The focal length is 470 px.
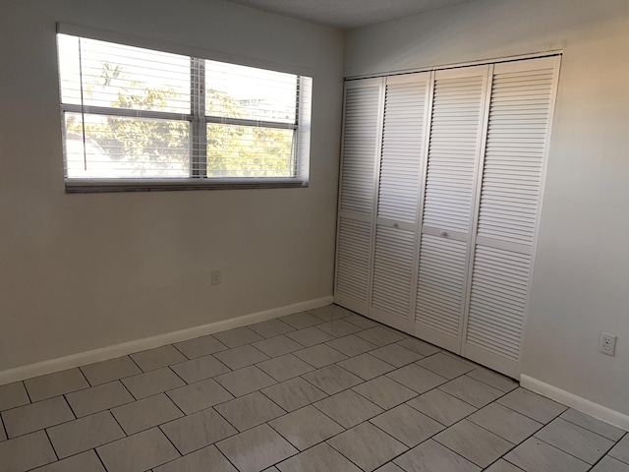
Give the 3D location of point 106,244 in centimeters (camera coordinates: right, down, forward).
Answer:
(-129, 5, 289)

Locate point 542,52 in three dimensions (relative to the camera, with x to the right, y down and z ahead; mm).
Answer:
(1292, -1041, 2652)

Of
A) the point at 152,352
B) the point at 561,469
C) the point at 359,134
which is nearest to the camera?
the point at 561,469

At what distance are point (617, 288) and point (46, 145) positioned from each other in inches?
125

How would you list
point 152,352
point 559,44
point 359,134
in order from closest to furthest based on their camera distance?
point 559,44, point 152,352, point 359,134

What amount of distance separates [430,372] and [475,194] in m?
1.19

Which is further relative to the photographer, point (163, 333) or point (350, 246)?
point (350, 246)

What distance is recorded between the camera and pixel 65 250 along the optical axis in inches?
108

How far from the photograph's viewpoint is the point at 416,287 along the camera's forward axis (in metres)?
3.51

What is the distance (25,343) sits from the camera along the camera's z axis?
2.68 metres

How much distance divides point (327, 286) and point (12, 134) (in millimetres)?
2635

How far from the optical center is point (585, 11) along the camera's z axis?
8.05 feet

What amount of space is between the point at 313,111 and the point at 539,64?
5.51 feet

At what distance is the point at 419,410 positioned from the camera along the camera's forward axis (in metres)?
2.57

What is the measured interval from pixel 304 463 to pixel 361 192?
2.28 m

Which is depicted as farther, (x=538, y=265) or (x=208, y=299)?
(x=208, y=299)

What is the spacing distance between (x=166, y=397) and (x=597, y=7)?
308cm

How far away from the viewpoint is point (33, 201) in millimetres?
2602

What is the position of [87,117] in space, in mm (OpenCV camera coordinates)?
(-1333, -697, 2750)

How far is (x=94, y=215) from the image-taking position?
2814 mm

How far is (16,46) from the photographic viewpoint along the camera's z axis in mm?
2420

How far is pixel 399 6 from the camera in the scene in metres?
3.10

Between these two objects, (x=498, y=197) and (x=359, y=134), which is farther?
(x=359, y=134)
